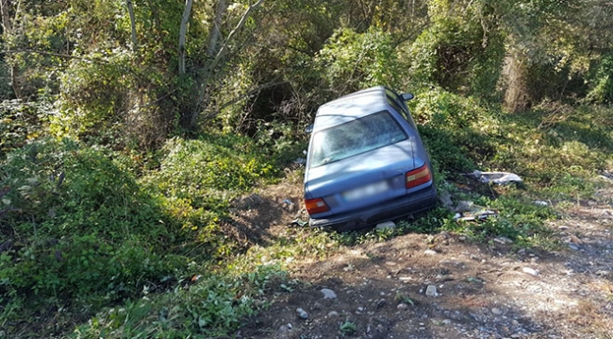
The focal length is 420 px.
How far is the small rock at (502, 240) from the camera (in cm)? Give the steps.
Opposite edges: (493, 239), (512, 241)
Actual span ≈ 21.3 cm
Span in pixels = √((512 - 493)² + (241 - 239)²) = 19 px
Distance = focal length · actual span / span in pixels = 420 · 21.3 / 19 = 470.8 cm
